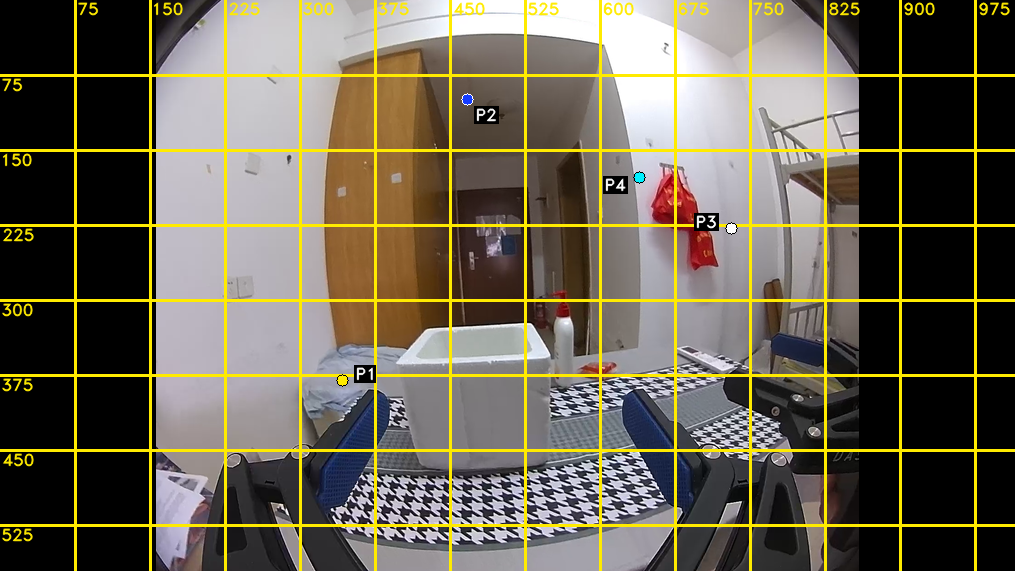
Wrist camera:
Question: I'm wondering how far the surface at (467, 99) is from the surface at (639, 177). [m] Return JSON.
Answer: {"estimate_m": 1.777}

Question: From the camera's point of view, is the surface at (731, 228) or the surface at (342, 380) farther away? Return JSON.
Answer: {"estimate": "surface at (731, 228)"}

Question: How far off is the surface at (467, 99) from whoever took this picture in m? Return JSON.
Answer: {"estimate_m": 2.230}

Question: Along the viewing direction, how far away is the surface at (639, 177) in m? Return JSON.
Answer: {"estimate_m": 1.446}

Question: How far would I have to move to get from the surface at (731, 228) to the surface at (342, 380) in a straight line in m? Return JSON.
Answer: {"estimate_m": 2.584}

